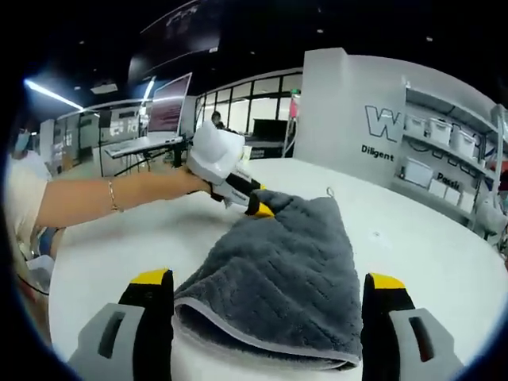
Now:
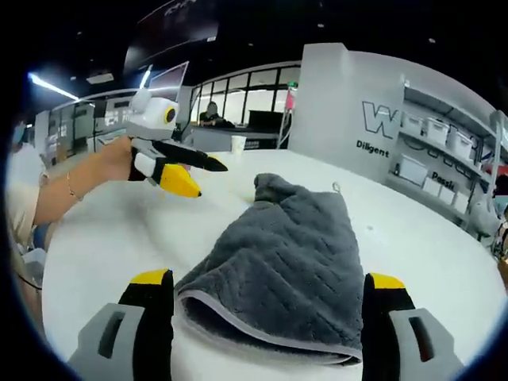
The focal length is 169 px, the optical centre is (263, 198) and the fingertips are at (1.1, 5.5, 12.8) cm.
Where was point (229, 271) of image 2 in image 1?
[221, 279]
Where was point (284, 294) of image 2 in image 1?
[276, 301]
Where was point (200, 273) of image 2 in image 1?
[194, 282]
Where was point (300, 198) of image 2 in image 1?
[293, 205]
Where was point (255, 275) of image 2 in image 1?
[246, 284]
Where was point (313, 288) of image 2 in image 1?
[304, 295]
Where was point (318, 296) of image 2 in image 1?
[311, 302]
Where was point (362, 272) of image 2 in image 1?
[356, 276]
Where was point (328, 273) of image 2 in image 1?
[320, 279]
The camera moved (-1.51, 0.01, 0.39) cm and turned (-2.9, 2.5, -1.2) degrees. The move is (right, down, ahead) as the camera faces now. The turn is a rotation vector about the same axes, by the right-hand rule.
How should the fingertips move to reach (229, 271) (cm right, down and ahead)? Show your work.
Same point in image 1: (221, 279)
Lens distortion: too large to triangulate
Depth by eye: about 13.2 cm
Right of the camera: about -2.8 cm
Down from the camera: about 6.2 cm
Offset = (right, down, depth) - fingertips = (-2.8, 6.2, 13.2) - (1.1, 5.5, 12.8) = (-3.9, 0.7, 0.4) cm
Between the fingers? maybe
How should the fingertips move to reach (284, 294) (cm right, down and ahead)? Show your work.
Same point in image 1: (276, 301)
Lens distortion: large, but it mostly cancels out here
Corrected for the turn = (276, 301) rotated by (2.9, -2.5, 1.2) degrees = (266, 290)
Parallax in x = 266 - 284 = -18 px
Pixels from centre = 266 - 263 = 3 px
Depth = (focal length * move right - pixels from centre * move ahead) / parallax = (169 * (-1.51) - 3 * 0.39) / (-18) = (-255.19 - 1.17) / (-18) = -256.36 / (-18) = 14.2 cm
Right of the camera: about 2.1 cm
Down from the camera: about 9.2 cm
Offset = (right, down, depth) - fingertips = (2.1, 9.2, 14.2) - (1.1, 5.5, 12.8) = (1.0, 3.7, 1.4) cm
Between the fingers? no
